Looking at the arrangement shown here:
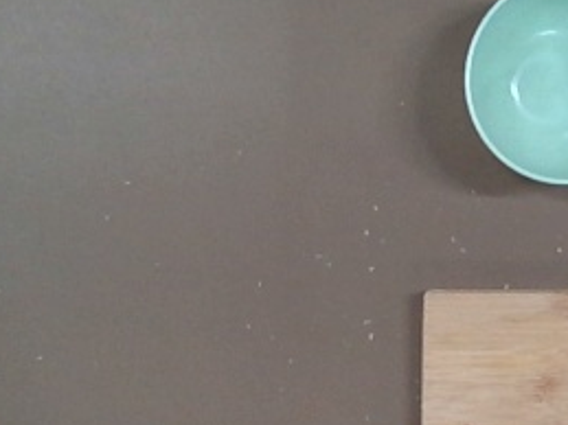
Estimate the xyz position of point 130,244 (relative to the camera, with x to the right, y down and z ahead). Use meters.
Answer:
(-0.099, 0.022, 0.575)

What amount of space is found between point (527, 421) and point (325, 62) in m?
0.266

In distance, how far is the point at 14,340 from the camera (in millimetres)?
587

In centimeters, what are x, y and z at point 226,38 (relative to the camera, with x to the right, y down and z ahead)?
(-3.4, -10.8, 56.3)

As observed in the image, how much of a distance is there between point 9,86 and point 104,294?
0.475 feet

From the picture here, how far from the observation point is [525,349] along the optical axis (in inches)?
20.80

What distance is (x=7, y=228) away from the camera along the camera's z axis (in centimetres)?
58.5

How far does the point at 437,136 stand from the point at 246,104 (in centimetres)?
12.4

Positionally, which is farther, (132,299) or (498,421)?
(132,299)

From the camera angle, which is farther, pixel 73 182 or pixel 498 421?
pixel 73 182

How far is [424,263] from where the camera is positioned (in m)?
0.550

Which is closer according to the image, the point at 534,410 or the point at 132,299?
the point at 534,410

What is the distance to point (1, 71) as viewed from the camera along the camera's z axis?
0.582 meters

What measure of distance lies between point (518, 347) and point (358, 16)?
23.4cm

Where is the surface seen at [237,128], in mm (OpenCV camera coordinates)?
(-28, -53, 564)

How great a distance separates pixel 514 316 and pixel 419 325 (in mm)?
62

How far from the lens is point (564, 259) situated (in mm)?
538

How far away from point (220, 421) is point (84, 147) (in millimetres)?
200

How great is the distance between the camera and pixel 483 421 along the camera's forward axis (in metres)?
0.533

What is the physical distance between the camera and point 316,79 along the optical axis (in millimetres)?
556

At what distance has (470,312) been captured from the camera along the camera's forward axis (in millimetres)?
533
